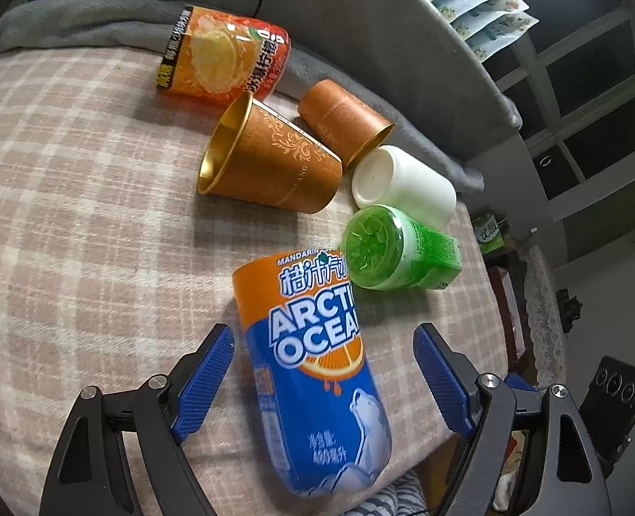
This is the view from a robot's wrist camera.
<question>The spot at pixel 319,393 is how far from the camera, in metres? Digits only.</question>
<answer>0.099</answer>
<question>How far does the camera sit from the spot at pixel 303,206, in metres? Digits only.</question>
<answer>0.183</answer>
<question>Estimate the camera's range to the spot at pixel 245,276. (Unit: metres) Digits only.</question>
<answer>0.119</answer>
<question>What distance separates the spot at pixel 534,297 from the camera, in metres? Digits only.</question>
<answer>0.865</answer>
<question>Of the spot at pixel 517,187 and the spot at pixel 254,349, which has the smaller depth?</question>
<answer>spot at pixel 254,349</answer>
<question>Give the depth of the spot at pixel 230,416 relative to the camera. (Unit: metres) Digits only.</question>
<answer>0.126</answer>
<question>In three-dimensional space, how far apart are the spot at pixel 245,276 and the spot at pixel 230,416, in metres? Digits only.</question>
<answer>0.082</answer>
